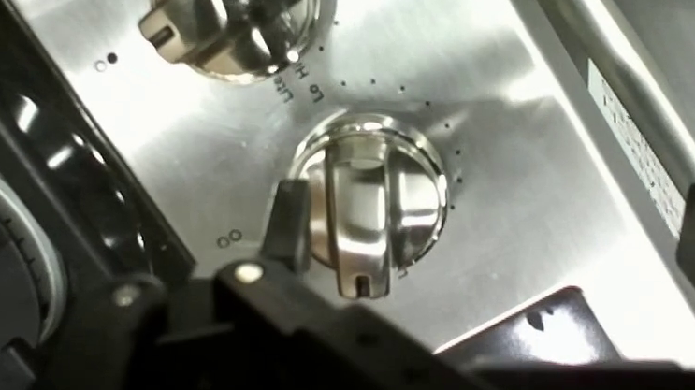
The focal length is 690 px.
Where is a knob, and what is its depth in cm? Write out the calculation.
Pixel: (367, 163)
Endpoints: (352, 115), (394, 272)
Apparent size = √((394 - 352)² + (272 - 115)²) = 163 px
Real size ≈ 5.1 cm
Distance = focal length × real size / apparent size = 690 × 5.1 / 163 = 21.6 cm
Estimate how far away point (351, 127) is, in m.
0.217
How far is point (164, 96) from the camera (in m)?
0.231
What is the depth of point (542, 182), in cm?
22.2
